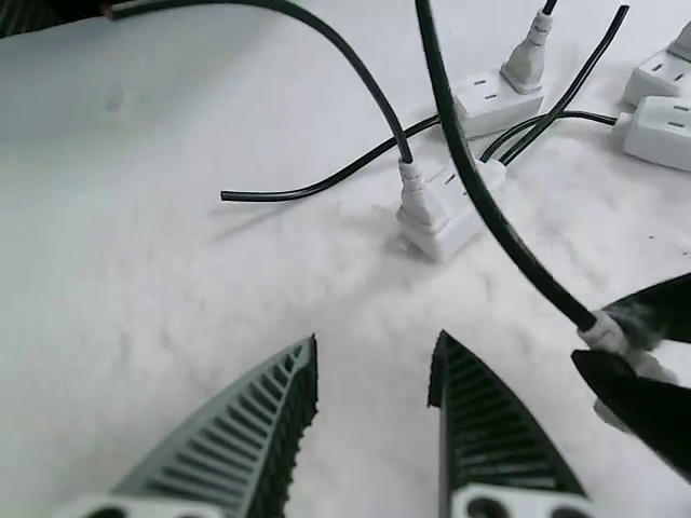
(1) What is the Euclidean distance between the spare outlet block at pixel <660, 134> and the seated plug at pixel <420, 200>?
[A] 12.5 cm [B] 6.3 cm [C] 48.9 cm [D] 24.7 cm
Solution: [A]
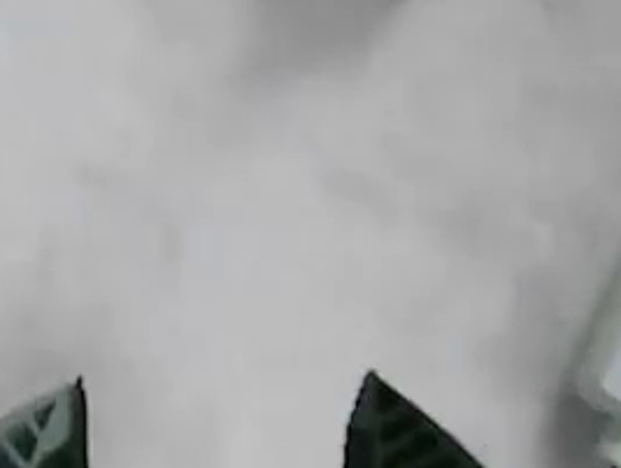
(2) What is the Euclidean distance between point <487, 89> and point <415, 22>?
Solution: 1.8 cm
